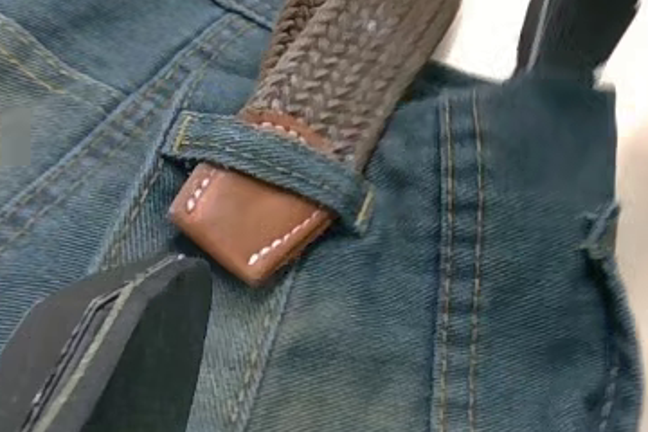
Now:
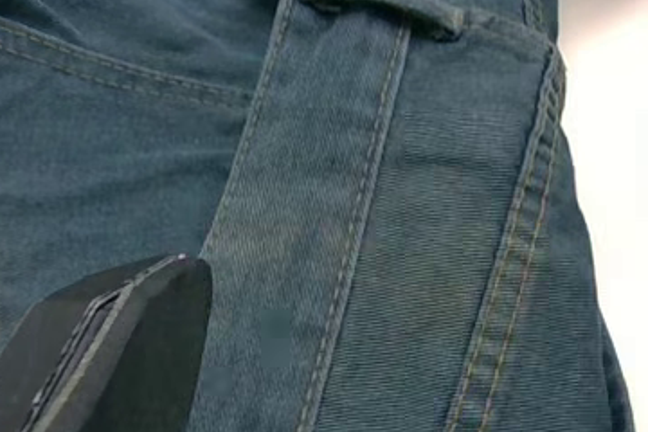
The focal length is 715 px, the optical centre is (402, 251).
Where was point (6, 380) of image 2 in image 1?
on the gripper
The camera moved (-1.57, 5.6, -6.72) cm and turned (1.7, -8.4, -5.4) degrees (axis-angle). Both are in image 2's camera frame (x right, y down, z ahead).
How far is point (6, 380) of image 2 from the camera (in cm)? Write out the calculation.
Match in image 1: it moves with the camera, so can't triangulate
Depth ~ 6.4 cm
